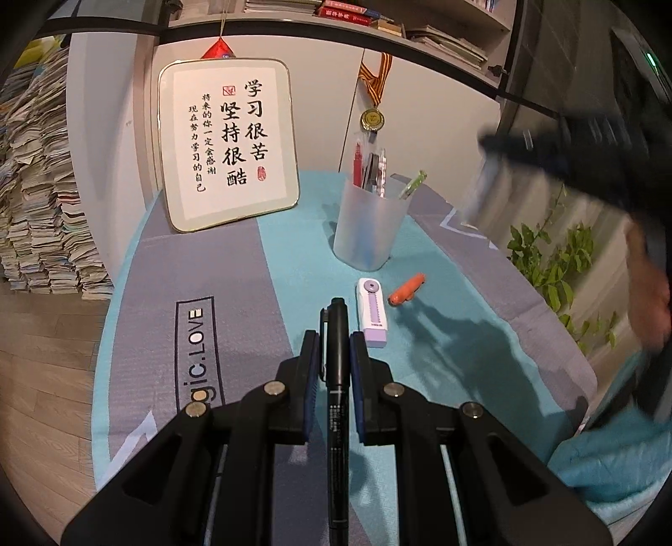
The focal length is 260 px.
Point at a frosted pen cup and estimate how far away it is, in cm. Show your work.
Pixel: (369, 220)
Edge pixels: (339, 210), (397, 232)
Size in pixels = √((397 − 339)² + (232 − 210)²) = 62 px
Physical size ≈ 6.7 cm
Distance = focal length × physical size / size in pixels = 260 × 6.7 / 62 = 28.1 cm
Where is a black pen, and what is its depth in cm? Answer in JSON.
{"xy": [337, 370], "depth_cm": 10.5}
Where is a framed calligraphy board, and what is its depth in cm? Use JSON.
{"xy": [227, 146], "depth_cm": 28.7}
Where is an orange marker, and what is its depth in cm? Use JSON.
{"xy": [404, 292], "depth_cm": 26.9}
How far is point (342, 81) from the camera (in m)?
0.509
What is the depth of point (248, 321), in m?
0.219
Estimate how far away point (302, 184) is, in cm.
44.7
